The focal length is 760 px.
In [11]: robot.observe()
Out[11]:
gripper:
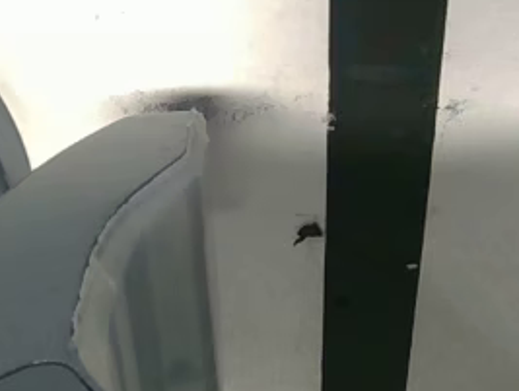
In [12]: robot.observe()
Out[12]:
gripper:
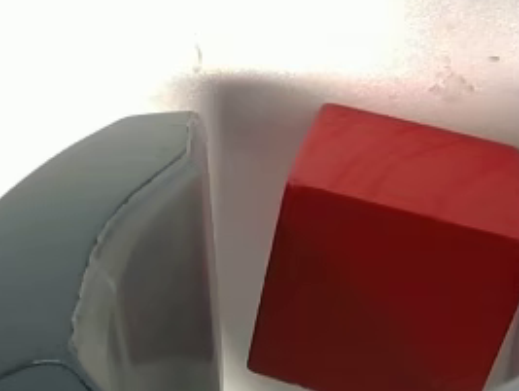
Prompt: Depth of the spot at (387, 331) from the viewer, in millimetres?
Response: 124

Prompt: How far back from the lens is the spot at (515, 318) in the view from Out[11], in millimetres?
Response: 167

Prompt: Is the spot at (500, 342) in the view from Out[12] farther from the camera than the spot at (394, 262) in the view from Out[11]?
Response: Nope

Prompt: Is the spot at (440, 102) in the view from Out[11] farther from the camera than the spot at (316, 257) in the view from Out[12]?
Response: Yep

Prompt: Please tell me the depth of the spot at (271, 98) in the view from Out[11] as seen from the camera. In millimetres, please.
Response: 147

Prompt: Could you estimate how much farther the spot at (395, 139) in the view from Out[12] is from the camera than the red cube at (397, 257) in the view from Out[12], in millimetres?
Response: 21

